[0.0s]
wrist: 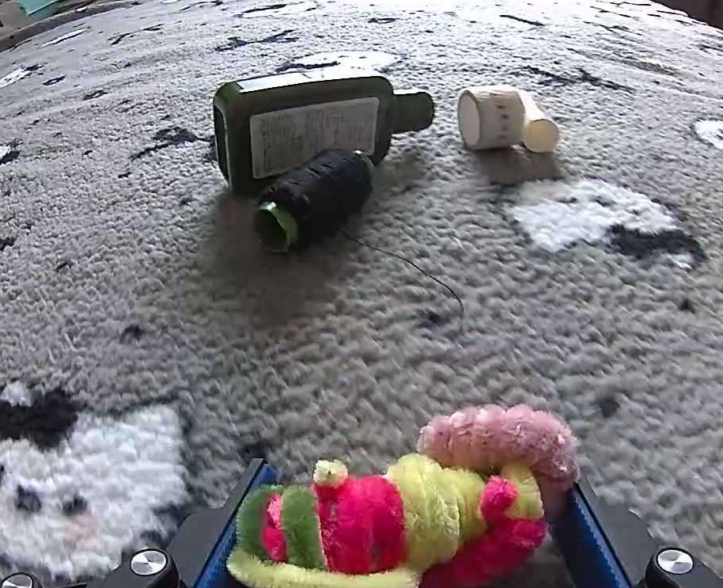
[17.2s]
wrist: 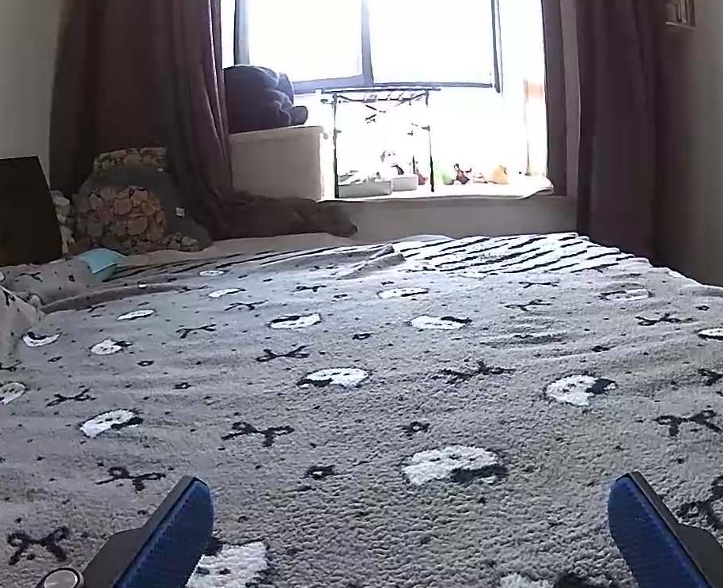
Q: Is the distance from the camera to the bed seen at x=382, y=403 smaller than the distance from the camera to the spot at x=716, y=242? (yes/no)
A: Yes.
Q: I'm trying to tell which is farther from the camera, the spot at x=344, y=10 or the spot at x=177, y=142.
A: spot at x=344, y=10
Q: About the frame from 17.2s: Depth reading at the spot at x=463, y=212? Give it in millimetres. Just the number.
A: 1904
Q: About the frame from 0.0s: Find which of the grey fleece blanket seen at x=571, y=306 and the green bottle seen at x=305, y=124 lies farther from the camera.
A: green bottle
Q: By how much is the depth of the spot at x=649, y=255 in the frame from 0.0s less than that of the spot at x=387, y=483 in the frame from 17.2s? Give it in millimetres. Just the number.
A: 232
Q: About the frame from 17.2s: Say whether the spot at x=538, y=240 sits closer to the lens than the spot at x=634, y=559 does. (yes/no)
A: No.
